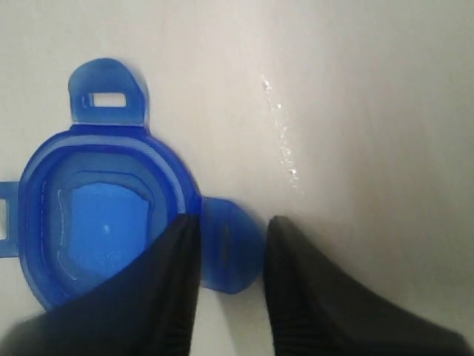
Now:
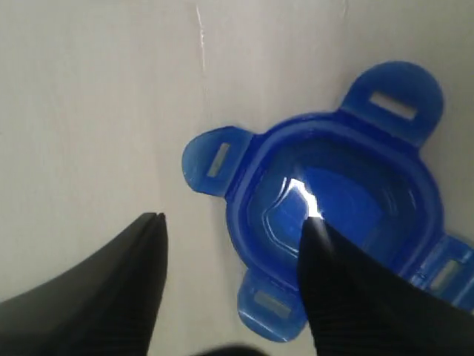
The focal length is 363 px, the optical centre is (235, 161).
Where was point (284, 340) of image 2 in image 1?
out of view
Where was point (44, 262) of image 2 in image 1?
out of view
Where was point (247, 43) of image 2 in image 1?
out of view
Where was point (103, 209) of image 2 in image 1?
out of view
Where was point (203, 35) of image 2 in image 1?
out of view
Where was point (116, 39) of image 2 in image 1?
out of view
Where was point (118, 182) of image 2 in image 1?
out of view
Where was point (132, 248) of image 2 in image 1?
on the gripper
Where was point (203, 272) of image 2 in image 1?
out of view
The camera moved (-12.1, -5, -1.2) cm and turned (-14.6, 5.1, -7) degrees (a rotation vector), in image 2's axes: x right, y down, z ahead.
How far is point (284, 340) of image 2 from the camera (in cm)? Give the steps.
Match in image 1: out of view, so can't triangulate
Estimated depth ≈ 18.0 cm
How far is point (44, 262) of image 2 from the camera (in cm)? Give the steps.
Match in image 1: out of view, so can't triangulate
Estimated depth ≈ 21.7 cm
